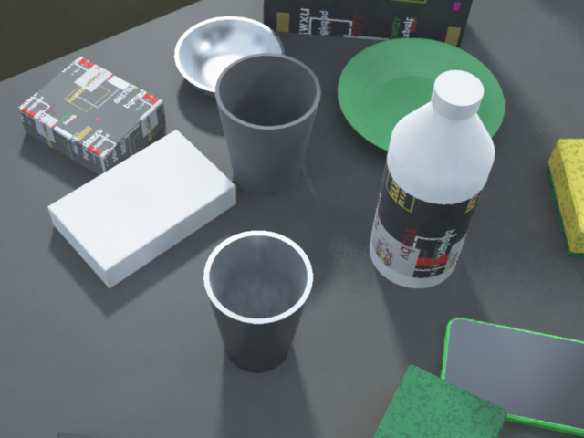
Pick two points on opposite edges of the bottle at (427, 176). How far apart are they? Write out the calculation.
True span ≈ 6.6 cm
Opposite edges: (386, 162), (480, 195)
Span in the image = √((480 - 386)² + (195 - 162)²) = 100 px
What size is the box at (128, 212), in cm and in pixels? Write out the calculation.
True span ≈ 12.5 cm
Opposite edges: (75, 249), (208, 160)
Span in the image = √((208 - 75)² + (249 - 160)²) = 160 px
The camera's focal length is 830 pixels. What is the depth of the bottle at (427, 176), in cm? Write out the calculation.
Distance from the camera = focal length · true span / span in the image = 830 · 6.6 / 100 = 54.8 cm
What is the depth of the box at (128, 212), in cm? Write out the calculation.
Distance from the camera = focal length · true span / span in the image = 830 · 12.5 / 160 = 64.8 cm
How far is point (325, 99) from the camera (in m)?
0.750
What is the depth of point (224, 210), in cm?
67.1
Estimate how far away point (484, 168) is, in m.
0.541
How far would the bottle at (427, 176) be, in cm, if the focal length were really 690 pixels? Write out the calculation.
Distance from the camera = focal length · true span / span in the image = 690 · 6.6 / 100 = 45.5 cm
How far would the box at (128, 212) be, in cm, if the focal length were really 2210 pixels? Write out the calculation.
Distance from the camera = focal length · true span / span in the image = 2210 · 12.5 / 160 = 172.7 cm
